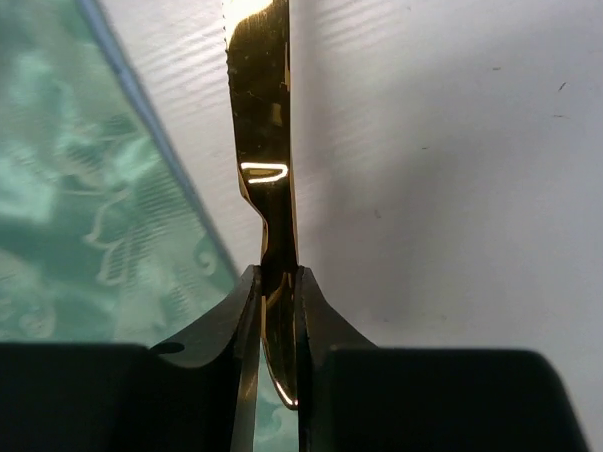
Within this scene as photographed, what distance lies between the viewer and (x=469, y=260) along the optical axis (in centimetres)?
18.6

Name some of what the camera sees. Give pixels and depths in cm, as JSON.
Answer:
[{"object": "gold knife", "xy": [261, 136], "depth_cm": 11.9}]

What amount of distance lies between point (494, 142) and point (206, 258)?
14.4 centimetres

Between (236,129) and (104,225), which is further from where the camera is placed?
(104,225)

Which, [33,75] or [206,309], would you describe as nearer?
[33,75]

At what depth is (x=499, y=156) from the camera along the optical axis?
16.6 centimetres

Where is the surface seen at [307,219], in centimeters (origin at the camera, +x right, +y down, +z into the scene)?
(0.3, -0.3, 18.8)

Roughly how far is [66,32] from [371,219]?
155 mm

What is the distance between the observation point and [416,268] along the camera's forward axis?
19.1 cm

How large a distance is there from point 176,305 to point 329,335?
15.2cm

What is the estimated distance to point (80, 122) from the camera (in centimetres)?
17.9

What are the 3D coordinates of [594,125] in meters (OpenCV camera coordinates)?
(0.118, -0.040, 0.157)

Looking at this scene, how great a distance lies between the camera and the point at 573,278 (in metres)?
0.18

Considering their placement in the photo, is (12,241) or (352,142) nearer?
(352,142)

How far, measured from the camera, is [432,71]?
0.16 metres

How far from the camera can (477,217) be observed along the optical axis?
17.7cm

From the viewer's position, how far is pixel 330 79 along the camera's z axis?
16.1 centimetres

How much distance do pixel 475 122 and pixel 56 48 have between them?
18.1 cm
